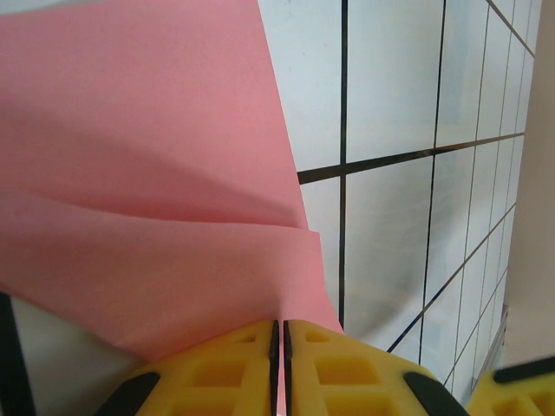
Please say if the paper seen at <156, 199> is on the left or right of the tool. Left!
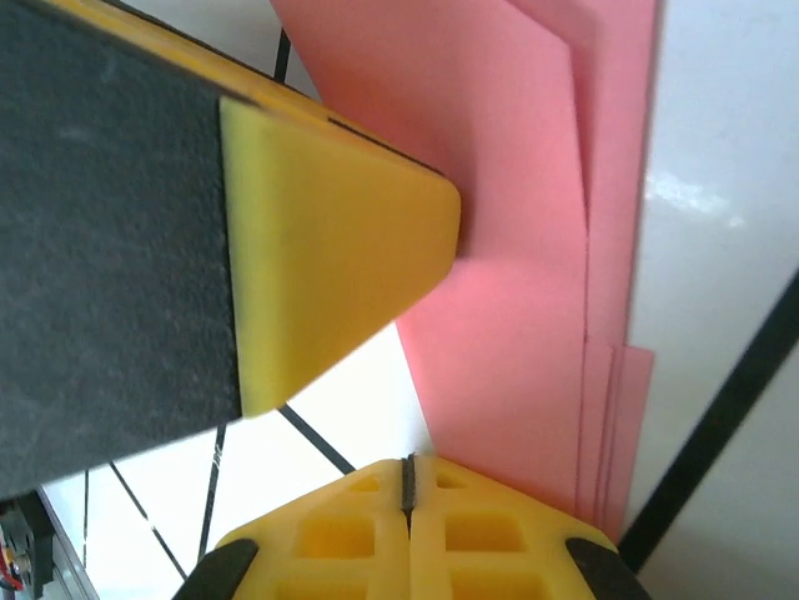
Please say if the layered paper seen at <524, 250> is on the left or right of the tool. Right!
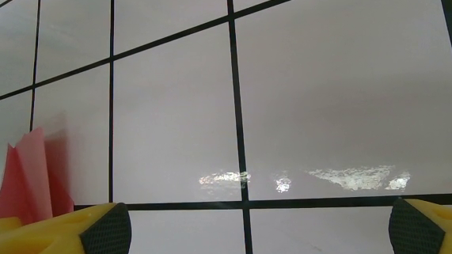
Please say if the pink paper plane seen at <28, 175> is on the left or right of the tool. Left!
